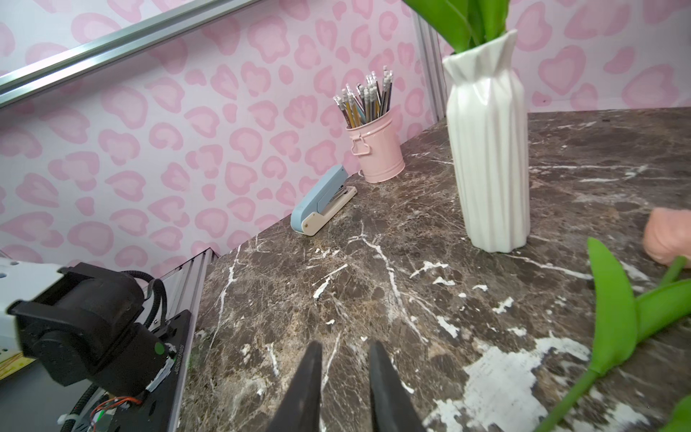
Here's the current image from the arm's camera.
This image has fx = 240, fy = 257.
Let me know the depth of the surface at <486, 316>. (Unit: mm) Depth: 209 mm.
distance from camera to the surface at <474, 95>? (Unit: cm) Estimated at 19 cm.
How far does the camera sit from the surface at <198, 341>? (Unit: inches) Roughly 13 in.
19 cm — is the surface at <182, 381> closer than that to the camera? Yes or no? no
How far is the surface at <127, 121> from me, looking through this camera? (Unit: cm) Close to 47 cm.
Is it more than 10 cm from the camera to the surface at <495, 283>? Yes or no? yes
